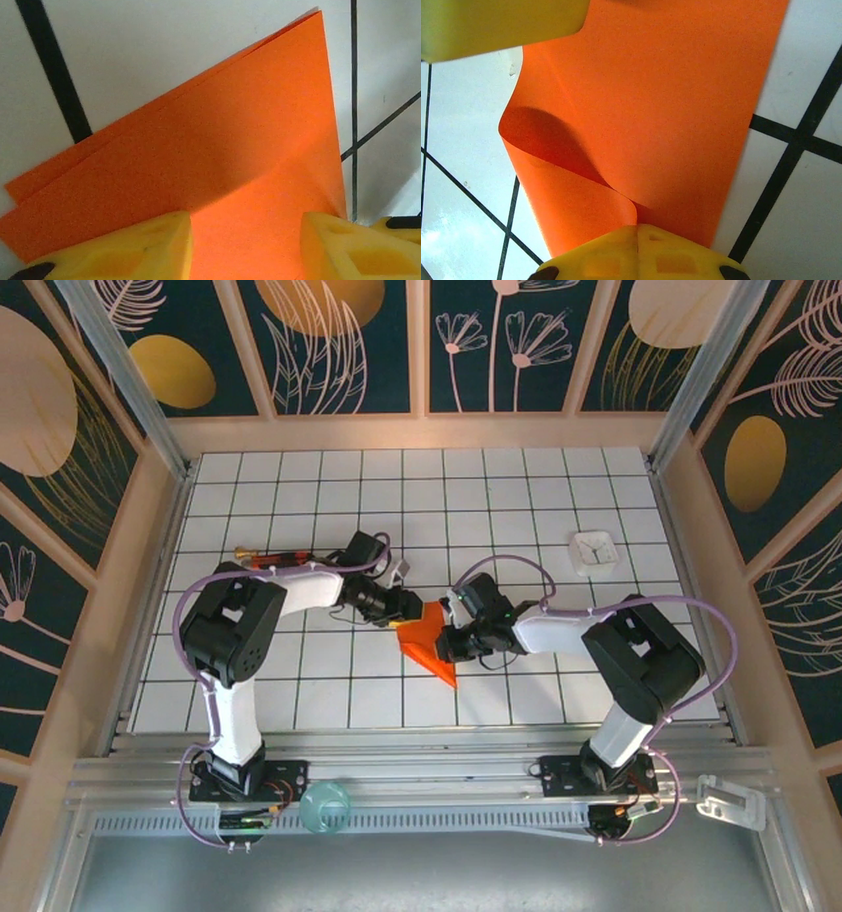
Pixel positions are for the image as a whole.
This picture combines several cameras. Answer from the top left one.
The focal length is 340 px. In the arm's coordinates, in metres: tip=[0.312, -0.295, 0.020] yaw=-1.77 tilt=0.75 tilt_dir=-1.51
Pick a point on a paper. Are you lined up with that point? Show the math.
Paper: at (223, 145)
Where the gripper would land if it went straight down: (222, 213)
Offset right in the picture ≈ 0.001 m
Offset up in the picture ≈ 0.022 m
Picture right, in the arm's axes = (cos(yaw), sin(yaw)) = (cos(-1.77), sin(-1.77)) = (-0.198, -0.980)
Picture up, in the arm's axes = (-sin(yaw), cos(yaw)) = (0.980, -0.198)
Move = offset right * picture right + offset up * picture up = 0.001 * (-0.198, -0.980) + 0.022 * (0.980, -0.198) = (0.021, -0.005) m
Goal = tip + move = (0.312, -0.295) + (0.021, -0.005) = (0.333, -0.300) m
Distance to move = sqrt(0.021^2 + (-0.005)^2) = 0.022 m
Lined up (within 0.02 m)? 0.022 >= 0.02, so no
